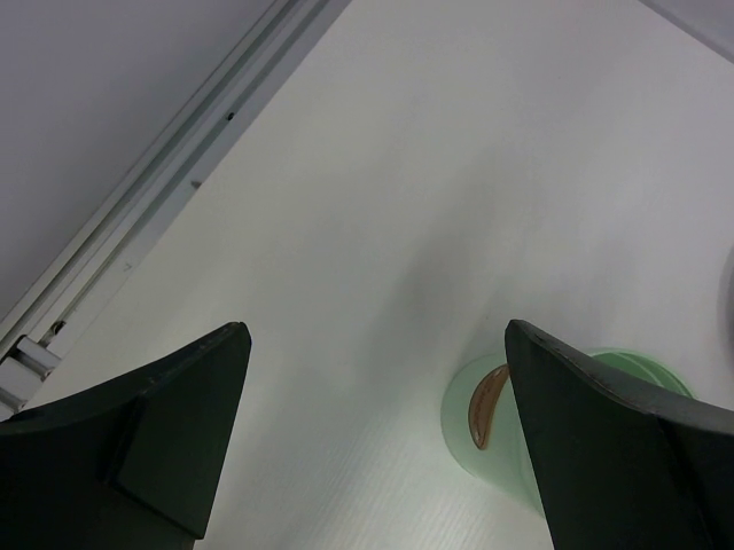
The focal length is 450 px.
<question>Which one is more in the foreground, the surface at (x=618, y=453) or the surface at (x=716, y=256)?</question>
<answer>the surface at (x=618, y=453)</answer>
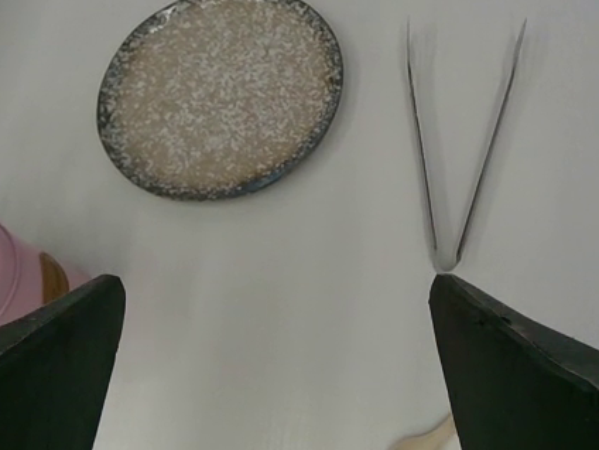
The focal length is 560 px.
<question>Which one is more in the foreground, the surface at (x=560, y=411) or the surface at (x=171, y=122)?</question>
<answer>the surface at (x=560, y=411)</answer>
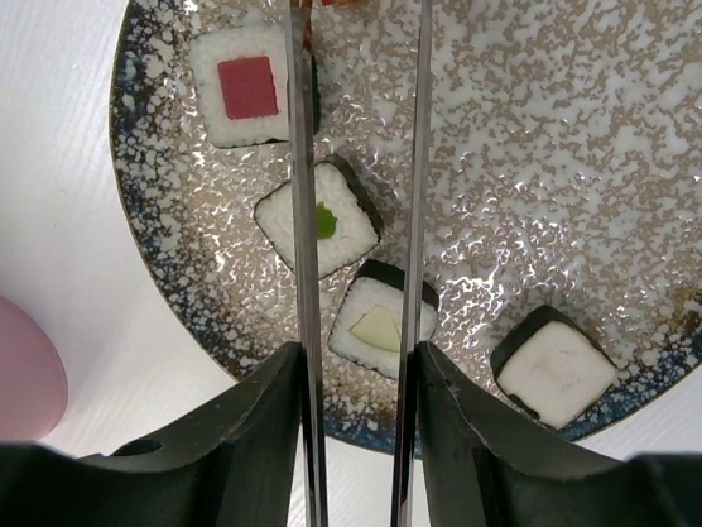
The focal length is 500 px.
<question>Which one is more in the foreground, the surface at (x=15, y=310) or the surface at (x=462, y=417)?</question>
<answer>the surface at (x=462, y=417)</answer>
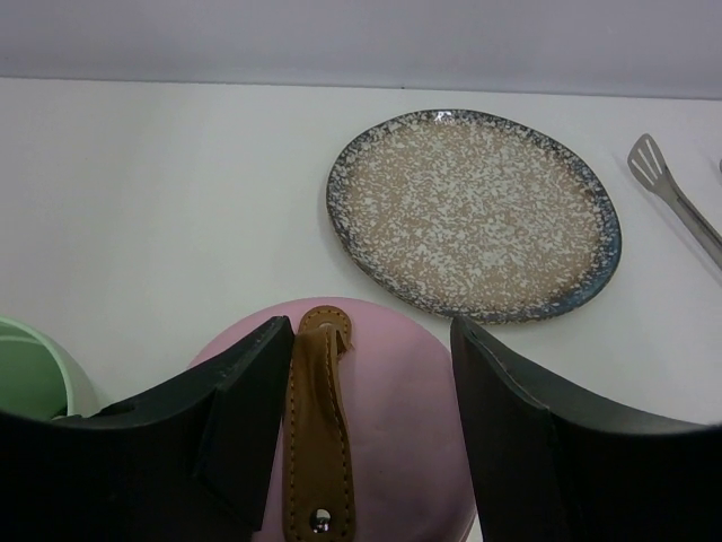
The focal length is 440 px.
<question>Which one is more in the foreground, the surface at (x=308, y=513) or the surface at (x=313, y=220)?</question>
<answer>the surface at (x=308, y=513)</answer>
